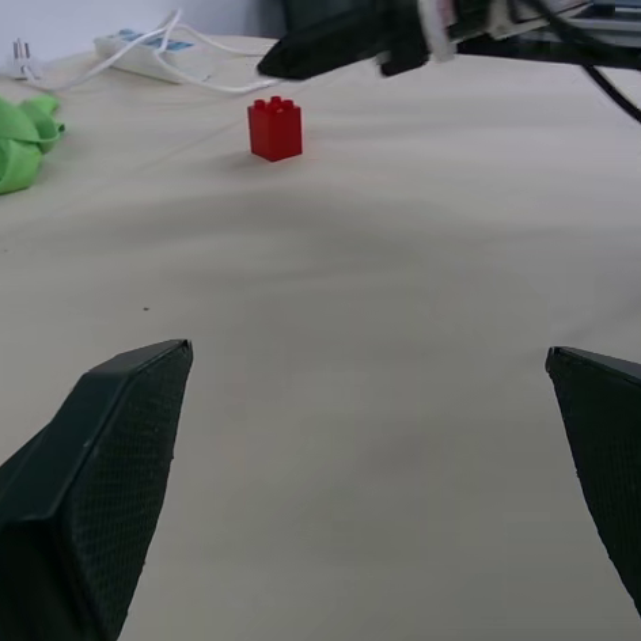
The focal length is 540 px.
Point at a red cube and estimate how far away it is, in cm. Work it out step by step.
Position in the image: (276, 118)
Opposite edges: (273, 97), (277, 159)
Apparent size = sqrt((277 - 273)**2 + (159 - 97)**2) = 62 px
Actual size ~ 4.9 cm
Depth = focal length * actual size / apparent size = 540 * 4.9 / 62 = 42.7 cm
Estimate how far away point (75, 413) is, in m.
0.068
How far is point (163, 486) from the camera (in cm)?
8.6
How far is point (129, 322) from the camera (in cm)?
27.0
